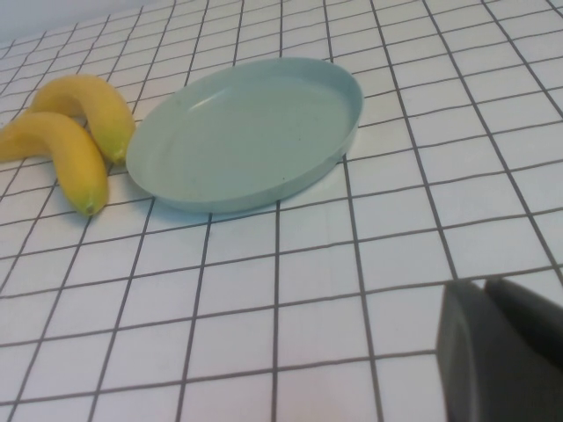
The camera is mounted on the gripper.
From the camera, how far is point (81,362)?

Depth: 31.1cm.

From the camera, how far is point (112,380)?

Depth: 29.6cm.

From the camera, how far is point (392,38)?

Depth: 53.2cm.

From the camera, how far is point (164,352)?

Depth: 30.1cm.

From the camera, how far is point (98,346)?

Depth: 31.7cm.

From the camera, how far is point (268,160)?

Depth: 40.8cm.

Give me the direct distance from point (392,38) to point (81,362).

Around 41.2cm.

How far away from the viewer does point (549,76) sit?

Roughly 41.7cm from the viewpoint.

